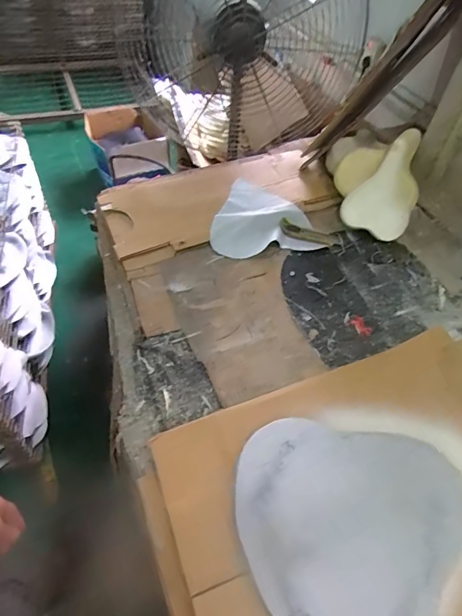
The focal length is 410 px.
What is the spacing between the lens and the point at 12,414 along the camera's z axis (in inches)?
44.01

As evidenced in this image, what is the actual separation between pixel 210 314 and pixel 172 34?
2.702 ft

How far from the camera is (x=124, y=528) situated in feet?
3.887

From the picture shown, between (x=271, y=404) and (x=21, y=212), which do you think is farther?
(x=21, y=212)

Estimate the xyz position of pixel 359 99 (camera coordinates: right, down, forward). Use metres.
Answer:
(0.318, -0.513, 1.010)

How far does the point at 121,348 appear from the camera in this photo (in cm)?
84.0

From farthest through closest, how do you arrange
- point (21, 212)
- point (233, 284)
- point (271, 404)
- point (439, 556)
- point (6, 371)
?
point (21, 212) → point (6, 371) → point (233, 284) → point (271, 404) → point (439, 556)

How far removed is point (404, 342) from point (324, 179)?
56.4 centimetres

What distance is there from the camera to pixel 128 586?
115.4 centimetres

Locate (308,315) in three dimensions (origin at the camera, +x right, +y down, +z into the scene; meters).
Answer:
(0.165, 0.015, 0.871)

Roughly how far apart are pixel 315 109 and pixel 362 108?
376mm

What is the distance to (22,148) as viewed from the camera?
1.613 metres

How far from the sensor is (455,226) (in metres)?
1.010

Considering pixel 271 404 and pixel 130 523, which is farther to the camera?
pixel 130 523

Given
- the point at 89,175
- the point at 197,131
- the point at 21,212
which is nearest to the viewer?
the point at 21,212

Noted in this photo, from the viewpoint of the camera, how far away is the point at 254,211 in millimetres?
1033

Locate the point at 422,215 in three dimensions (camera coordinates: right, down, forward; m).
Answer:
(0.513, -0.247, 1.095)

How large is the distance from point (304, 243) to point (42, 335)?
0.967 metres

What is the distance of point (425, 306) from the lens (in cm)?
89.5

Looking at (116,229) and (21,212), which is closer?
(116,229)

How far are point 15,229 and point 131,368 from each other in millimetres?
918

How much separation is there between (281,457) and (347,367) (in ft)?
0.759

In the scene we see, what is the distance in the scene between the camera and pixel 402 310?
2.916ft
